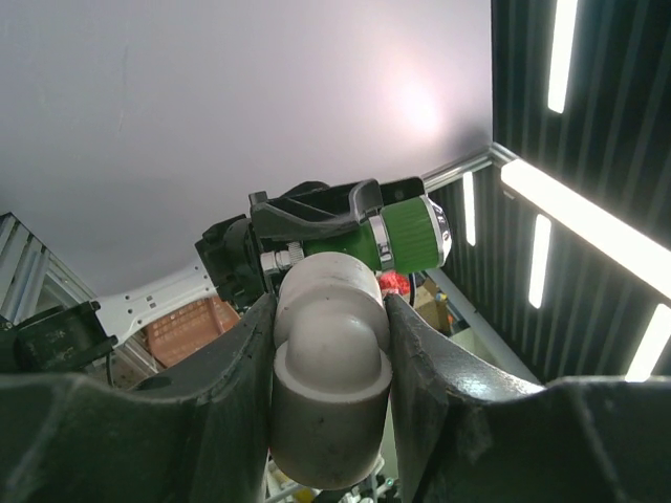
Prompt: Less than 30 ft from the camera: is that where point 479,180 is?
Response: Yes.

Prompt: Less than 20 ft from the camera: is that where point 513,274 is?
Response: Yes.

Prompt: Less than 5 ft from the camera: is that where point 2,231 is?
Response: Yes.

Prompt: Less than 2 ft from the camera: is that where point 652,77 is?
Response: No.

